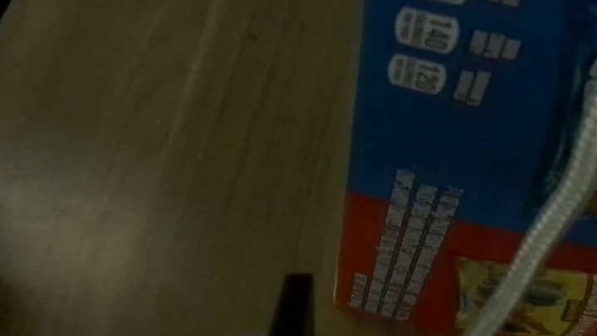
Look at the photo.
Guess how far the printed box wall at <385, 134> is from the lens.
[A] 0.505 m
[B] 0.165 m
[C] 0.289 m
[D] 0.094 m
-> [B]
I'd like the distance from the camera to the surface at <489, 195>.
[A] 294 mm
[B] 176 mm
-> [B]
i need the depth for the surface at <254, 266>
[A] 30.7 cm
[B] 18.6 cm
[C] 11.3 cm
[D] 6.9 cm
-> [A]
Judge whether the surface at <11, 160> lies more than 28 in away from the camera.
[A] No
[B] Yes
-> [A]
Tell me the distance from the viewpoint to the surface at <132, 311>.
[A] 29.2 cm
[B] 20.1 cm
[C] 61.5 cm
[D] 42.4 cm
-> [A]
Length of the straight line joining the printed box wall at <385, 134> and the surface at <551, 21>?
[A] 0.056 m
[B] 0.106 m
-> [A]
